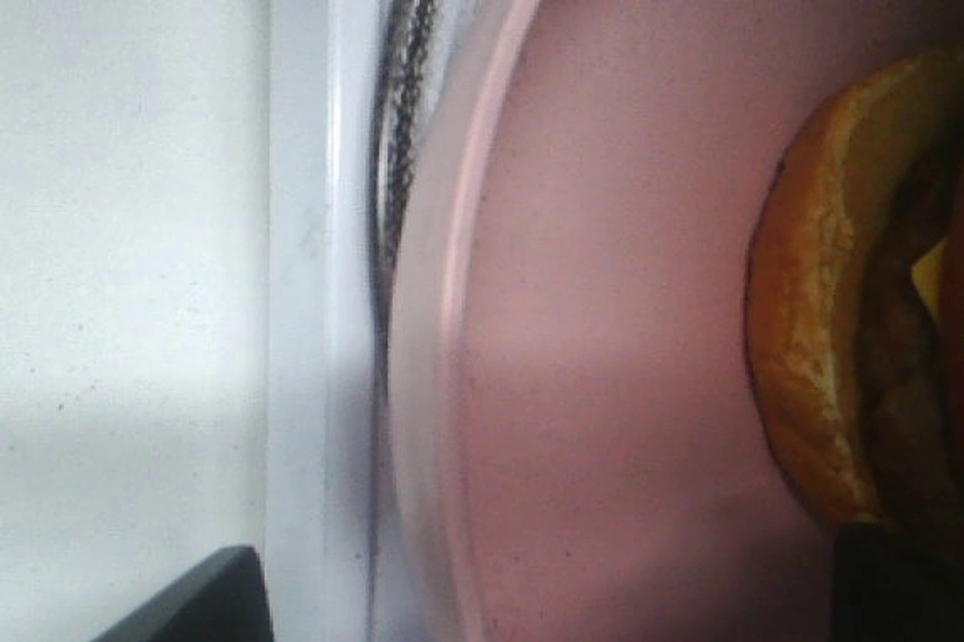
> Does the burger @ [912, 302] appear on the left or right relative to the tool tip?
Right
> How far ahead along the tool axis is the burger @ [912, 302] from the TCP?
About 34 mm
